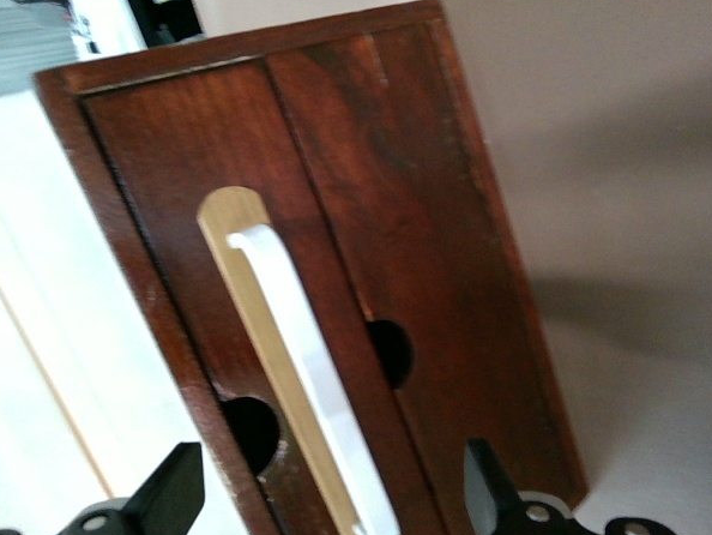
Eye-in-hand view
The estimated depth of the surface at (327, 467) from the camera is 22.6 centimetres.
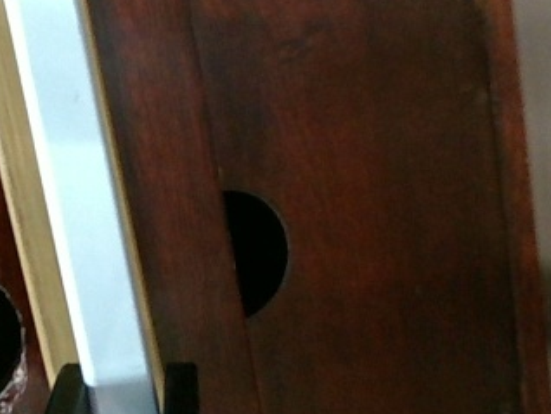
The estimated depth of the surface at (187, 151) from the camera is 18.6 centimetres.
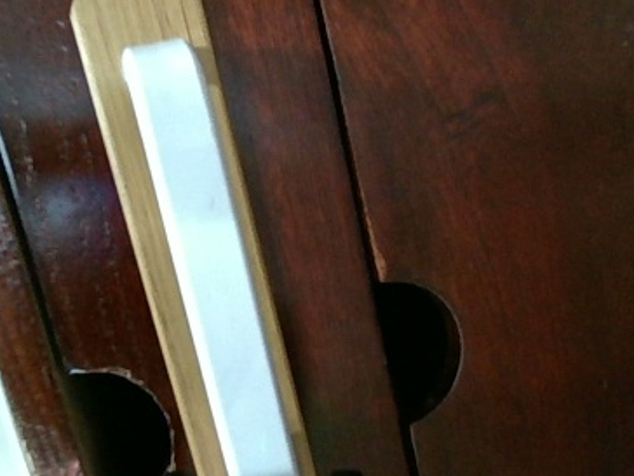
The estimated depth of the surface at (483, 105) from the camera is 17.8 centimetres.
